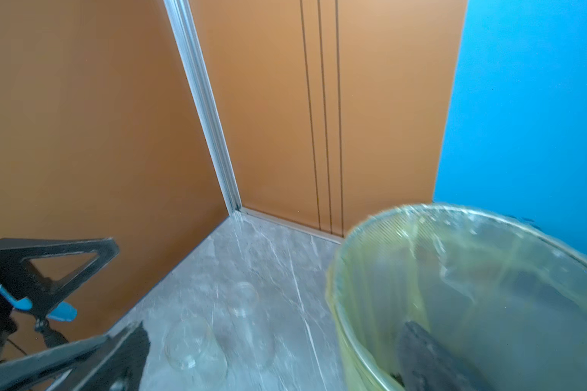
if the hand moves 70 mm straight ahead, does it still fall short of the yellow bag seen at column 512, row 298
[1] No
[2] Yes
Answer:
[2] Yes
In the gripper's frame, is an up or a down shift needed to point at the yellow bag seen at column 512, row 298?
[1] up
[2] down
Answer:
[2] down
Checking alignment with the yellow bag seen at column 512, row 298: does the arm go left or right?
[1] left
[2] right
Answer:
[2] right
